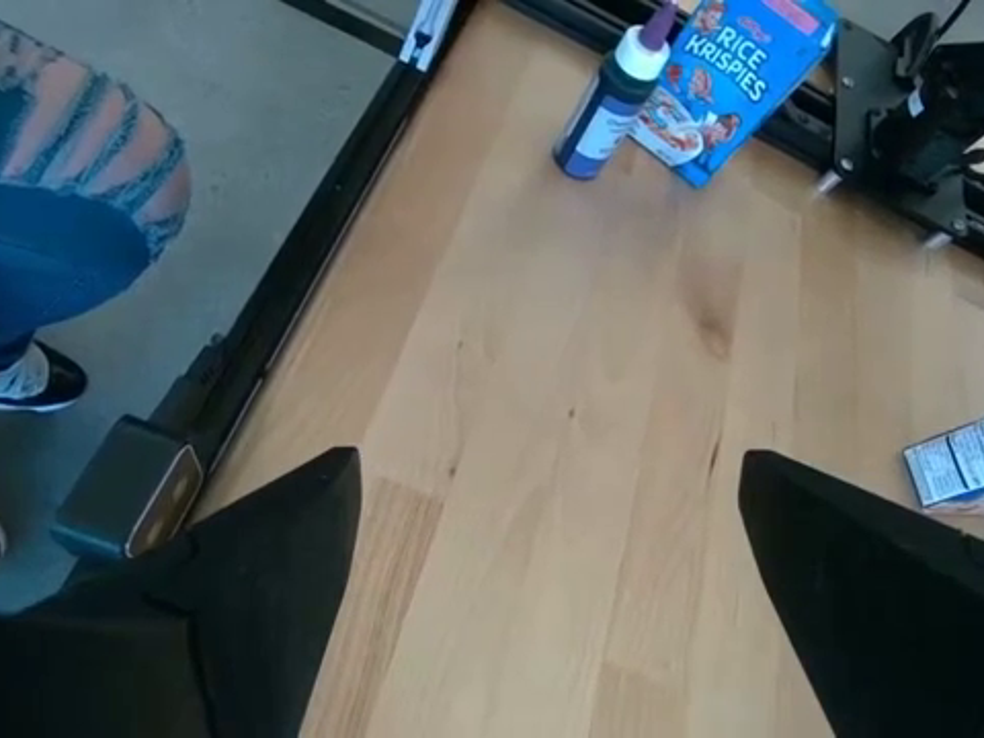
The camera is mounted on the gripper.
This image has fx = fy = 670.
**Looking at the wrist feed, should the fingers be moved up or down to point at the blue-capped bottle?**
up

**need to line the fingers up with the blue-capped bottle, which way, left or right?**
right

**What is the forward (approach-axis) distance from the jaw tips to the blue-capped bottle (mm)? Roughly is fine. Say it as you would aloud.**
three hundred eight millimetres

